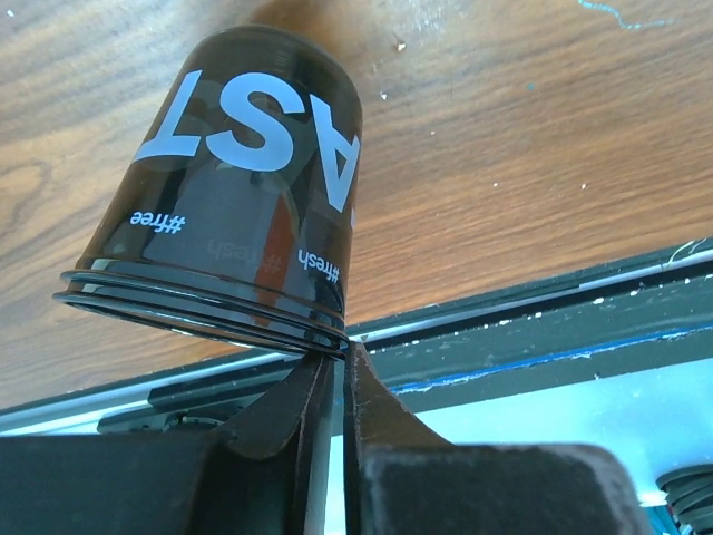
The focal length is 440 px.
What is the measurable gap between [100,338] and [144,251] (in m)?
0.27

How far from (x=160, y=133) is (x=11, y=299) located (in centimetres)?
25.0

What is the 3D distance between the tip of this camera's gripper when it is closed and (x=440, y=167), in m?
0.12

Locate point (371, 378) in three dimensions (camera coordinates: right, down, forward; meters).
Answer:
(0.002, 0.025, 0.103)

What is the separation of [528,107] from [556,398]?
0.983 feet

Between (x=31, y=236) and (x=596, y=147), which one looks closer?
(x=596, y=147)

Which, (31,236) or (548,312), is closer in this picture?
(31,236)

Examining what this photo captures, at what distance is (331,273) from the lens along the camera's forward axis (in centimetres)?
12.3

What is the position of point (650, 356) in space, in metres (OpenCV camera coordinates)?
(0.236, 0.070, 0.354)

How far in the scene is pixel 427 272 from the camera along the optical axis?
0.28 m

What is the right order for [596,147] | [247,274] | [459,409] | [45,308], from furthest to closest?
[459,409] → [45,308] → [596,147] → [247,274]

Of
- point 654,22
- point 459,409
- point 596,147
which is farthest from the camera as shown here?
point 459,409

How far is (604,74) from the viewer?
19.0 centimetres

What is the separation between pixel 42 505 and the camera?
3.0 centimetres

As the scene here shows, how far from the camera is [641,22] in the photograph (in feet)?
0.57

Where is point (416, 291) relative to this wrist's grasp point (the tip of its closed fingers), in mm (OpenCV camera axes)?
(44, -11, 146)

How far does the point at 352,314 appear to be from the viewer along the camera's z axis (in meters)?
0.31

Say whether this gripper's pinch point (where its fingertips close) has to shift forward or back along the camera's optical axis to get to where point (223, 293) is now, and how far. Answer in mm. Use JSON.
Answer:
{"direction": "back", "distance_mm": 49}

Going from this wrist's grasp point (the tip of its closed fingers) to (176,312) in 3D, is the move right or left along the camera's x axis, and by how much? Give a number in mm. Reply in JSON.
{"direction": "left", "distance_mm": 34}

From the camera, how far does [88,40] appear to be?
0.17 metres

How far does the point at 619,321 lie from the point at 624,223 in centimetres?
10.3

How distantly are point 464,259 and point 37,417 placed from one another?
42.6 cm

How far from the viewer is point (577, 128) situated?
0.21 metres

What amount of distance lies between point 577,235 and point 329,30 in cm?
18.4

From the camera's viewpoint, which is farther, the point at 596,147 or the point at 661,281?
the point at 661,281

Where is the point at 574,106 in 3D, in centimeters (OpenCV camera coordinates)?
(9.8, -7.7, 20.1)

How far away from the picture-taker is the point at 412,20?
0.563 feet
